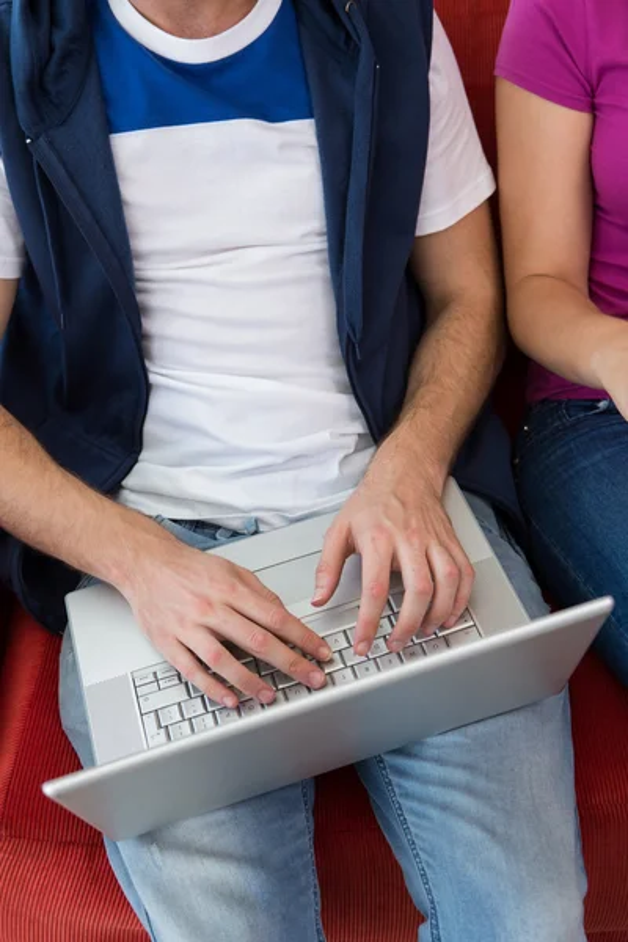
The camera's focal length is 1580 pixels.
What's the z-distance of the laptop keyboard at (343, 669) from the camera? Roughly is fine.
101 cm
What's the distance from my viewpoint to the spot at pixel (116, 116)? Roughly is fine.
111 cm
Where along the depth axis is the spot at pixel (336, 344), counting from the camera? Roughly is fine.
119 cm
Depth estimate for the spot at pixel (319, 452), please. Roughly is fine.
117 cm
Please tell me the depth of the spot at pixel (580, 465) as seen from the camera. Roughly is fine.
121 cm
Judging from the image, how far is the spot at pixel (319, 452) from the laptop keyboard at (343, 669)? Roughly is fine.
21 cm
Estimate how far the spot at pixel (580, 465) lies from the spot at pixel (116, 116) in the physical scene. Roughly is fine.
43 cm
